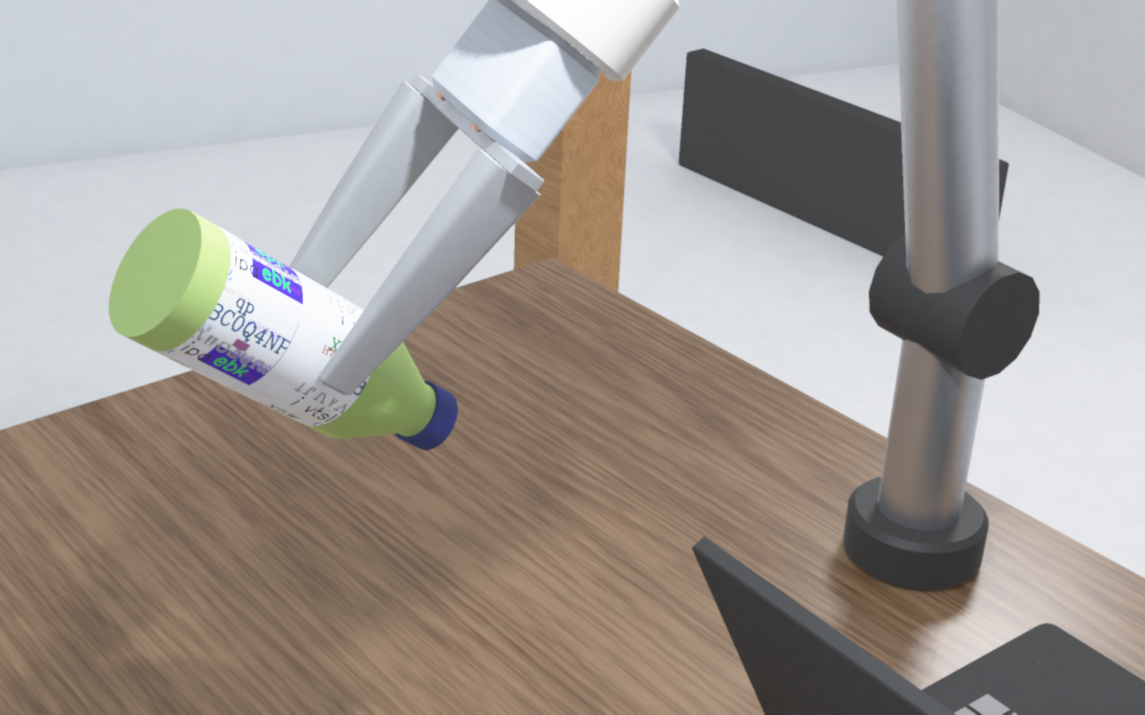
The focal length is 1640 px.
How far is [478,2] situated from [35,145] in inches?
44.33

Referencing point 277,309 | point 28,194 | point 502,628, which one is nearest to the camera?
point 277,309

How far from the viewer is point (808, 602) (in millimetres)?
1002

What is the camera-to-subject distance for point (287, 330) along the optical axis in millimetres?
667

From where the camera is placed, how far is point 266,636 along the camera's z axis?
0.952 meters

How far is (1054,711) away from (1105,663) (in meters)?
0.060

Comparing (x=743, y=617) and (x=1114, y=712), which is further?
(x=1114, y=712)

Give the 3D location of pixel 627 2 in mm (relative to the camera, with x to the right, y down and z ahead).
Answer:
(22, -142, 656)

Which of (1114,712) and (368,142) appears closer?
(368,142)

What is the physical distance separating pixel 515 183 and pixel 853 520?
45.1 centimetres

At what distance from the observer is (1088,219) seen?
3776mm

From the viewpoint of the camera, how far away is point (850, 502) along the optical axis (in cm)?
104.4

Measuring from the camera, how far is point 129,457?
1.117 metres

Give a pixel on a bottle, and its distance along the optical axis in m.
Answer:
[264, 332], 0.660 m

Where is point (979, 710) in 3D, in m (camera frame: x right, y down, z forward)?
(0.224, 0.194, 0.900)

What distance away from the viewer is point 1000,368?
96.0cm

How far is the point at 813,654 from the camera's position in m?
0.697

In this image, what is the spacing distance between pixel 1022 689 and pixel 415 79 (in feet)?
1.599
